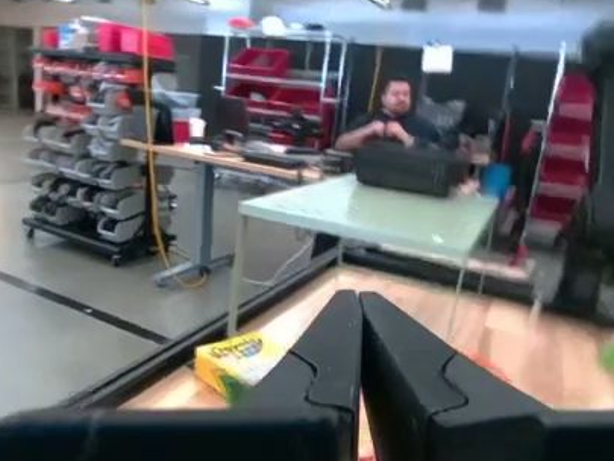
| which farther the surface at (523, 37) vs the surface at (329, 370) | the surface at (523, 37) |
| farther target (the surface at (34, 14), the surface at (493, 149)) | the surface at (34, 14) |
| the surface at (493, 149) to the surface at (578, 382) dist | 3.77 m |
| the surface at (90, 258) z distance from camera | 3.03 m |
| farther from viewpoint the surface at (58, 307) vs the surface at (578, 382) | the surface at (58, 307) |
| est. distance the surface at (523, 37) to the surface at (329, 370) | 4.71 m |
